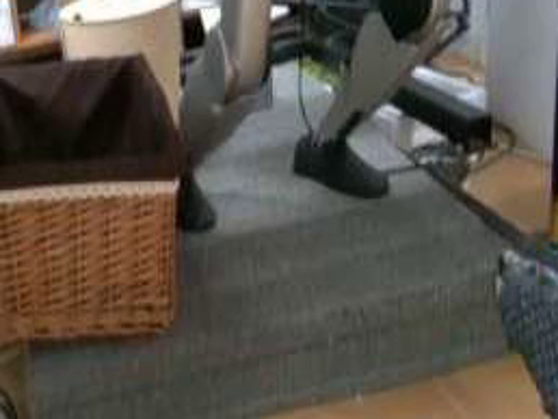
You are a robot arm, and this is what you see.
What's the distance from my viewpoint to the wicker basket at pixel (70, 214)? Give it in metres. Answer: 0.93
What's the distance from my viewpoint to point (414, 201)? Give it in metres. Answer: 1.33
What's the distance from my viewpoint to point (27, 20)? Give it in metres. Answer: 2.21
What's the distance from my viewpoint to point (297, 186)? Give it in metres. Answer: 1.39
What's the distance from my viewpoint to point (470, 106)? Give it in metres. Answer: 1.56
